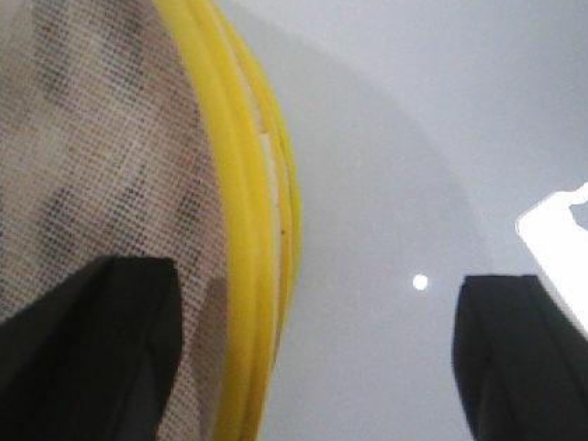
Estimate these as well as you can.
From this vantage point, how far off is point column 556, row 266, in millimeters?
246
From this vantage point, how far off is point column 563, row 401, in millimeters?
82
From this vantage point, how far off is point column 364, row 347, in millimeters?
252
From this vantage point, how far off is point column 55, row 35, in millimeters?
158
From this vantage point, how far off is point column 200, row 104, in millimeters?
121
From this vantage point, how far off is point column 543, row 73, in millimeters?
240
